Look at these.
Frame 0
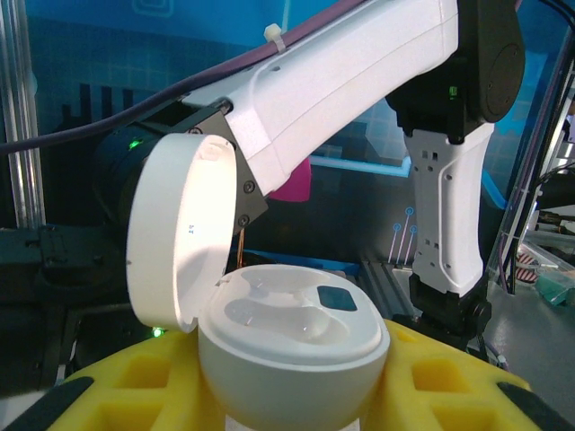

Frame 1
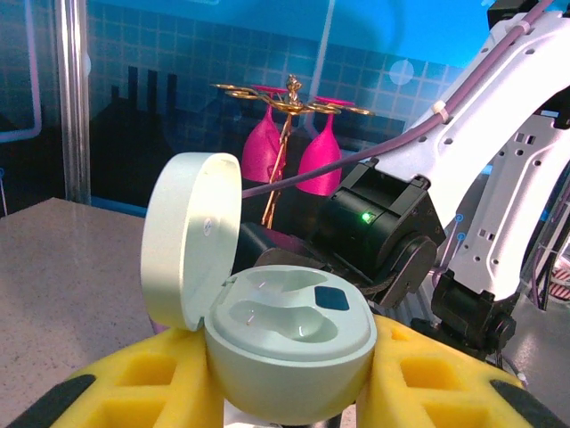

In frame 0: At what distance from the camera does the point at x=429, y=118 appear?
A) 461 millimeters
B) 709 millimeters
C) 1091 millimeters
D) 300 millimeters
D
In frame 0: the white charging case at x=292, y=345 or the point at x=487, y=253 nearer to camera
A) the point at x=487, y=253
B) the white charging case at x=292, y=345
B
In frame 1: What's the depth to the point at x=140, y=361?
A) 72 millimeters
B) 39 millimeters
A
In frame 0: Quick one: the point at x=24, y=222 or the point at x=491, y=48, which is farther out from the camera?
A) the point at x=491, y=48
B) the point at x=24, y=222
B
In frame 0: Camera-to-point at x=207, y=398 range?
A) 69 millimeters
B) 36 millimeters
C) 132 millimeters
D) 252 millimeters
A
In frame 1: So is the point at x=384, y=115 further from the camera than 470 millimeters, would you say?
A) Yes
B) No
A
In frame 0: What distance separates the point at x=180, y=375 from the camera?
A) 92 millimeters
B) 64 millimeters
B
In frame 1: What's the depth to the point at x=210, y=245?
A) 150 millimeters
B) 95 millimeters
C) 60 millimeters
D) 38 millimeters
B
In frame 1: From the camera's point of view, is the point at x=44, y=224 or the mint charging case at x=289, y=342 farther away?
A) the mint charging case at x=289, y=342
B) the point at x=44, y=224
B
